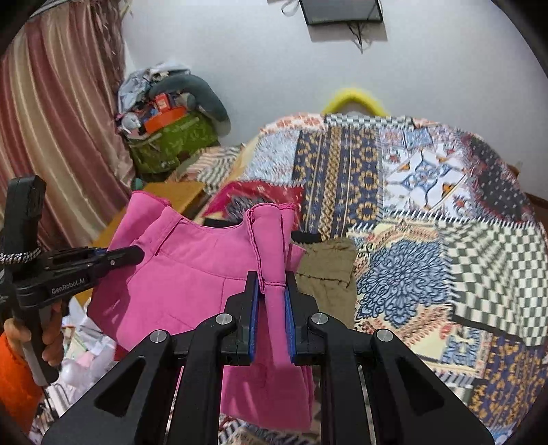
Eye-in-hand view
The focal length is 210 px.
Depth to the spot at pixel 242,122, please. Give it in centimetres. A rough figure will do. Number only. 137
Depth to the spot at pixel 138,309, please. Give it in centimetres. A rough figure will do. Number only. 16
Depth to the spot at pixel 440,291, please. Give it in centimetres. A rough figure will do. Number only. 15
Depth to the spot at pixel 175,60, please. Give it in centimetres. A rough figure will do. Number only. 112
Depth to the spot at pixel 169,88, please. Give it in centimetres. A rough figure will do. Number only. 108
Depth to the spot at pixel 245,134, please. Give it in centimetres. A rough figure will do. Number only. 143
